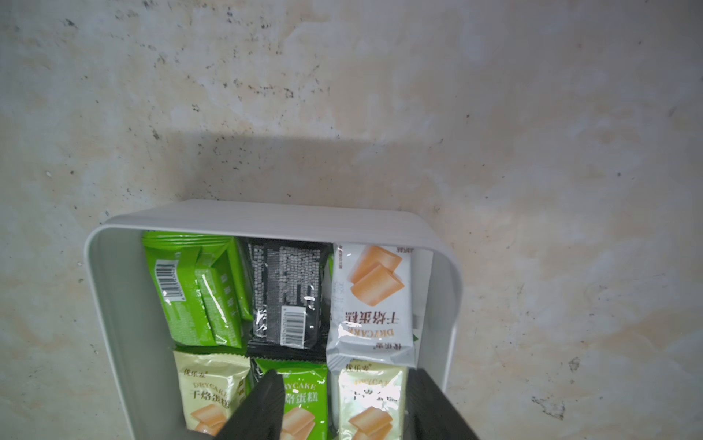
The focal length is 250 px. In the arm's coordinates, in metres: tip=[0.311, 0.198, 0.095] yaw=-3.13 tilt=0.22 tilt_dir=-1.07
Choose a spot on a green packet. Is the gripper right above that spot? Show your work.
Green packet: at (304, 425)
Spot straight below the gripper: (357, 298)
Gap right in the picture ≈ -0.034 m
Gap up in the picture ≈ -0.089 m
Picture right, in the arm's axes = (cos(yaw), sin(yaw)) = (cos(-3.13), sin(-3.13)) = (-1.000, -0.012)
Picture up, in the arm's axes = (-sin(yaw), cos(yaw)) = (0.012, -1.000)
Move = gap right * picture right + gap up * picture up = -0.034 * (-1.000, -0.012) + (-0.089) * (0.012, -1.000) = (0.033, 0.089) m
Goal = tip + move = (0.311, 0.198) + (0.033, 0.089) = (0.344, 0.287) m
Distance to move = sqrt(0.033^2 + 0.089^2) = 0.095 m
Lined up (within 0.02 m)? 0.095 >= 0.02, so no
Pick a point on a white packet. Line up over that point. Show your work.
White packet: at (372, 300)
Spot straight below the gripper: (357, 298)
Gap right in the picture ≈ 0.008 m
Gap up in the picture ≈ 0.000 m
Picture right, in the arm's axes = (cos(yaw), sin(yaw)) = (cos(-3.13), sin(-3.13)) = (-1.000, -0.012)
Picture up, in the arm's axes = (-sin(yaw), cos(yaw)) = (0.012, -1.000)
Move = gap right * picture right + gap up * picture up = 0.008 * (-1.000, -0.012) + 0.000 * (0.012, -1.000) = (-0.008, 0.000) m
Goal = tip + move = (0.311, 0.198) + (-0.008, 0.000) = (0.303, 0.198) m
Distance to move = sqrt((-0.008)^2 + 0.000^2) = 0.008 m
Lined up before the move (within 0.02 m)? 0.008 < 0.02, so yes
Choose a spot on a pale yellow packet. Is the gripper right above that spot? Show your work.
Pale yellow packet: at (211, 374)
Spot straight below the gripper: (357, 298)
Gap right in the picture ≈ -0.097 m
Gap up in the picture ≈ -0.057 m
Picture right, in the arm's axes = (cos(yaw), sin(yaw)) = (cos(-3.13), sin(-3.13)) = (-1.000, -0.012)
Picture up, in the arm's axes = (-sin(yaw), cos(yaw)) = (0.012, -1.000)
Move = gap right * picture right + gap up * picture up = -0.097 * (-1.000, -0.012) + (-0.057) * (0.012, -1.000) = (0.096, 0.058) m
Goal = tip + move = (0.311, 0.198) + (0.096, 0.058) = (0.407, 0.256) m
Distance to move = sqrt(0.096^2 + 0.058^2) = 0.112 m
Lined up (within 0.02 m)? 0.112 >= 0.02, so no
